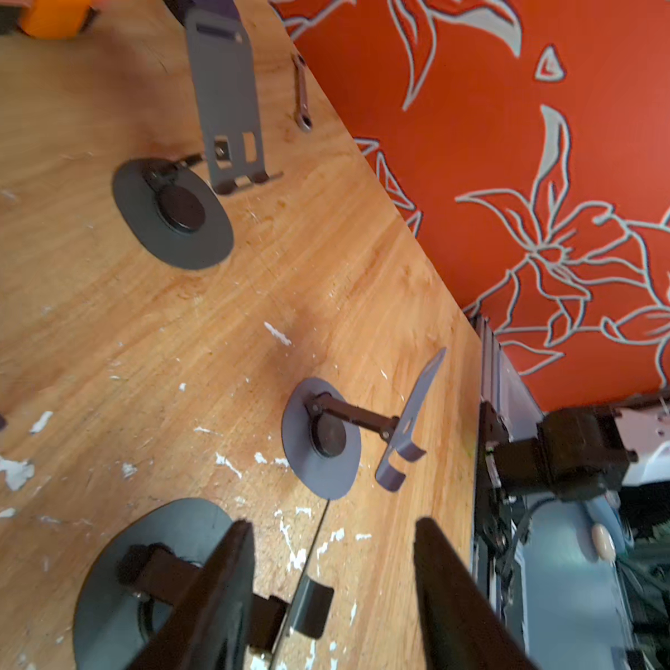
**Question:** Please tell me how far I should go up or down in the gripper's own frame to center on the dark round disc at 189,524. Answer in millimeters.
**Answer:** 90 mm down

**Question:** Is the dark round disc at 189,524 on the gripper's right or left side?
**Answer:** Left

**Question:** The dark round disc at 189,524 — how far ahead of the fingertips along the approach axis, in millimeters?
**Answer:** 70 mm

